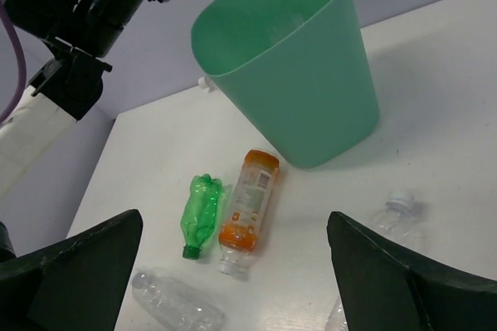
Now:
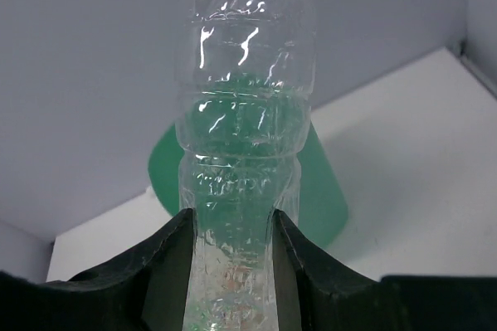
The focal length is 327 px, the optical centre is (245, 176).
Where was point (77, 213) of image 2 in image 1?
[138, 94]
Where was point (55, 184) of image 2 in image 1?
[122, 58]
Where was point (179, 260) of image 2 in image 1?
on the gripper
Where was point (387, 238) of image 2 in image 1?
[408, 150]
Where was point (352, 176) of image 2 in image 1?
[394, 89]
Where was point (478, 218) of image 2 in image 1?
out of view
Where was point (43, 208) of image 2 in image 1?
[111, 82]
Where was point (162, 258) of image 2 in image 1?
on the gripper
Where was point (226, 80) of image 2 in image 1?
out of view
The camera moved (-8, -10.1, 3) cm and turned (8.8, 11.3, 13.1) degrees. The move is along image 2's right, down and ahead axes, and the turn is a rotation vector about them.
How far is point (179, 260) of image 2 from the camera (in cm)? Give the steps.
Match in image 1: it moves with the camera, so can't triangulate
Depth by eye ≈ 10.9 cm
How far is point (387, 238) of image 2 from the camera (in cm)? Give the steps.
Match in image 1: (408, 150)
Lens distortion: small
Without the rotation = (408, 150) rotated by (-8.8, -11.3, -13.1) degrees = (330, 174)
Disparity in y = 174 - 238 = -64 px
Pixels from centre = 174 - 176 = -2 px
Depth = (focal length · move down - pixels from centre · move ahead) / disparity = (327 · (-10.1) - (-2) · 3) / (-64) = (-3302.7 - (-6)) / (-64) = -3296.7 / (-64) = 51.5 cm
